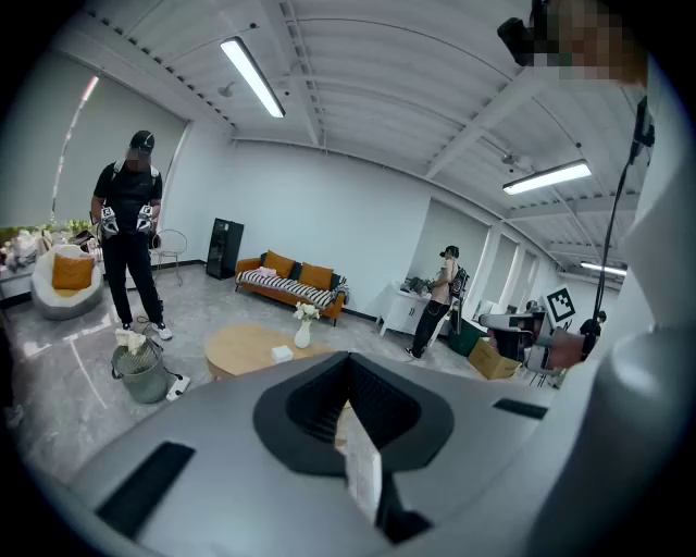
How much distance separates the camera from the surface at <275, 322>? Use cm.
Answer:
198.2
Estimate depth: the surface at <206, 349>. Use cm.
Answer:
69.9
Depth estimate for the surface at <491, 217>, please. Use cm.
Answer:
267.3
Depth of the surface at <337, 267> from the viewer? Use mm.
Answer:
2837
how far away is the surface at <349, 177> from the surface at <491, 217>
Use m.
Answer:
2.982
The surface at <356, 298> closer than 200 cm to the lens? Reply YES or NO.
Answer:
NO
